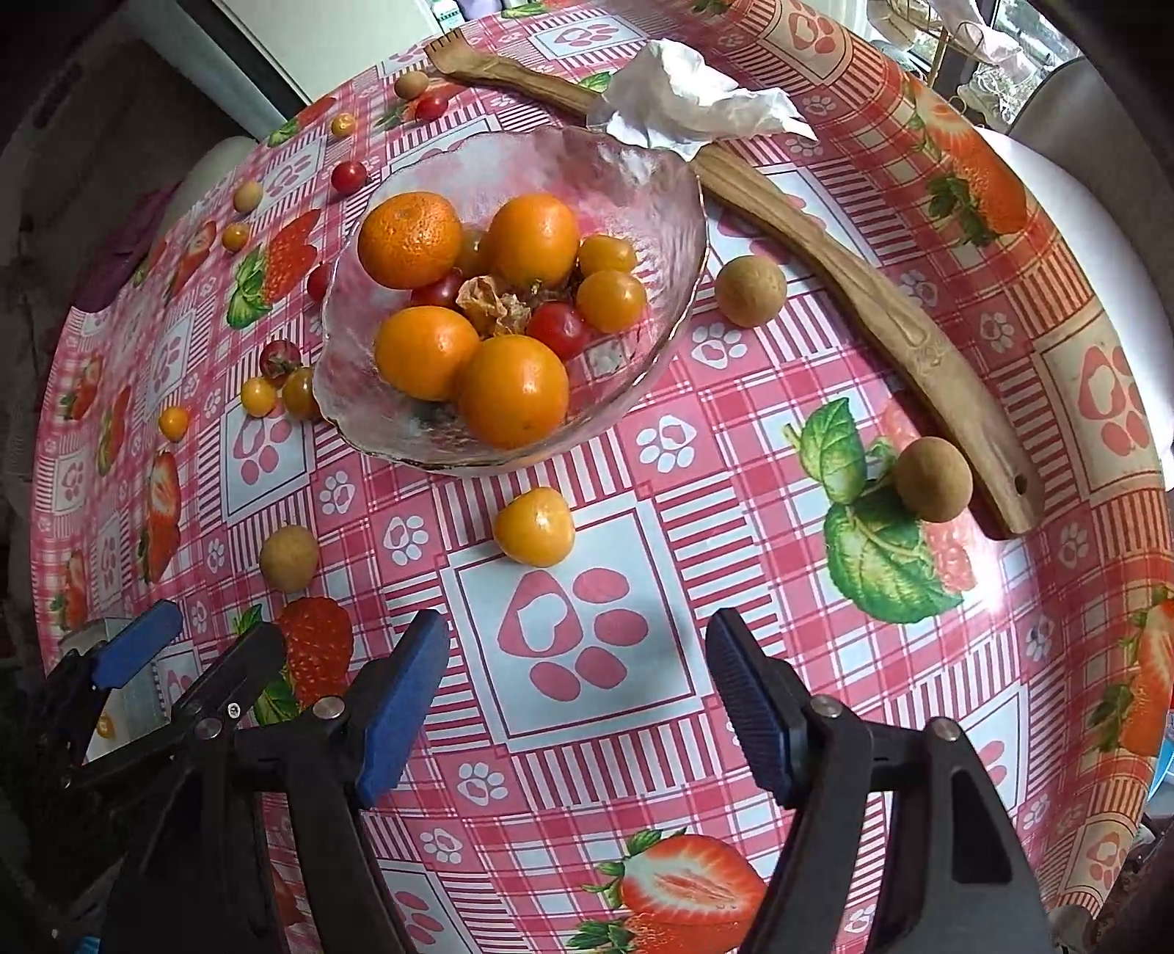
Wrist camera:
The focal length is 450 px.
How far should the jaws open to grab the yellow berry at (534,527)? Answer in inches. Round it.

About 1 inch

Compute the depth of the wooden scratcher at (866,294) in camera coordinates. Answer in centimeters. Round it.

About 13 centimeters

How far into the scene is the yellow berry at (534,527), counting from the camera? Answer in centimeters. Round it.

About 13 centimeters

